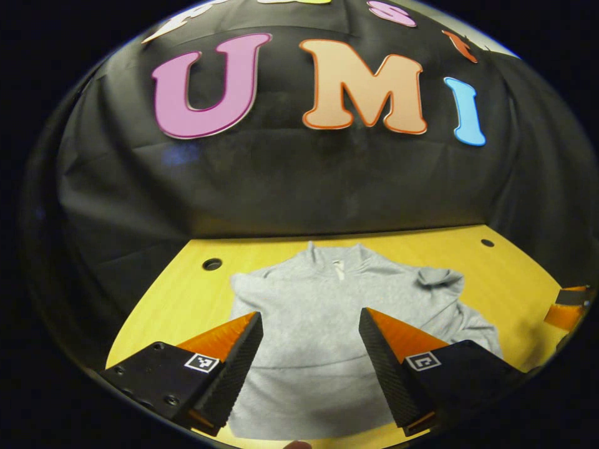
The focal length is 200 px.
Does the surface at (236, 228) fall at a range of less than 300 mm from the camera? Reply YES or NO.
NO.
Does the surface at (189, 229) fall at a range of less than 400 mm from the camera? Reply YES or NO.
NO.
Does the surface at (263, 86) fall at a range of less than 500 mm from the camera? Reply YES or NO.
YES.
